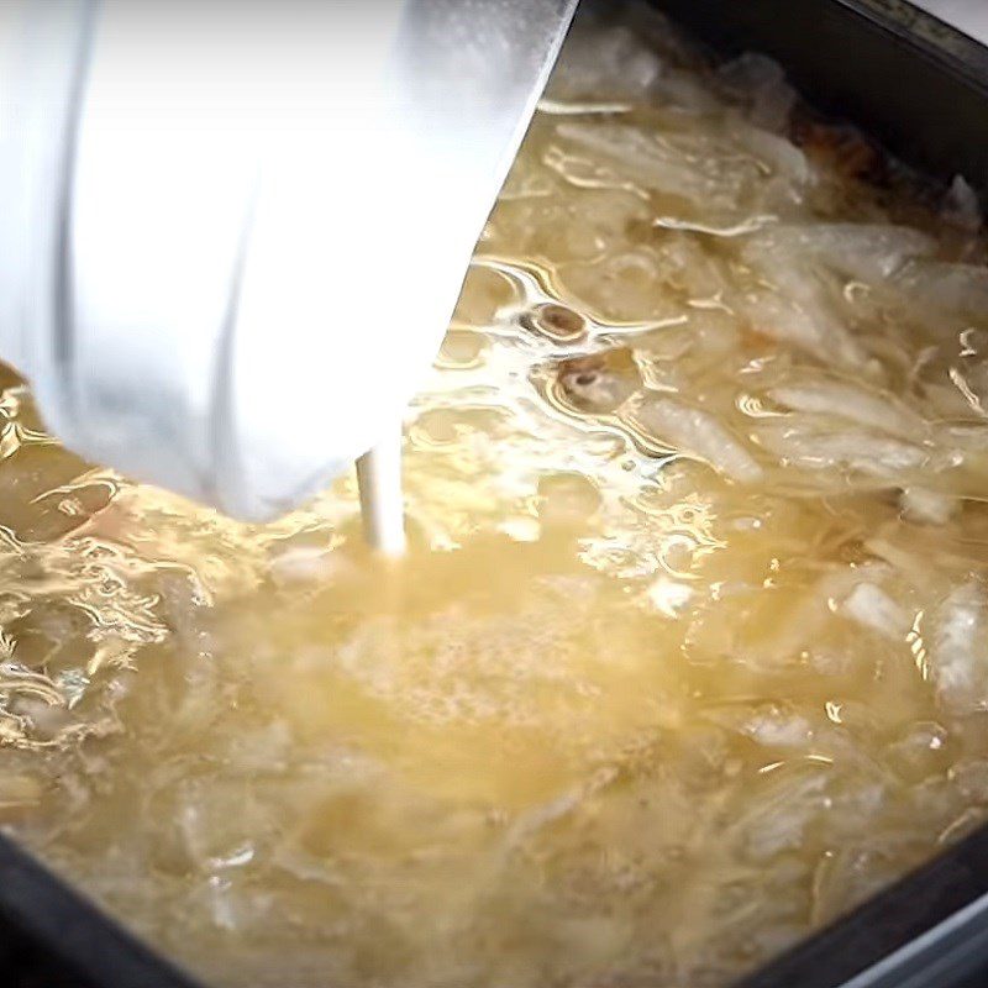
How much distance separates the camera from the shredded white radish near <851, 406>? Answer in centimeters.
85.1
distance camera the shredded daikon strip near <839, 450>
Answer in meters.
0.836
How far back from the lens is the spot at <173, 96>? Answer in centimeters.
59.7
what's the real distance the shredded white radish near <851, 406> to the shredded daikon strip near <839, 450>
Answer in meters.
0.020
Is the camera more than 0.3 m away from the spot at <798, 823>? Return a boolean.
true
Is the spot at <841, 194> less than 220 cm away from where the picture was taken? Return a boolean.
true
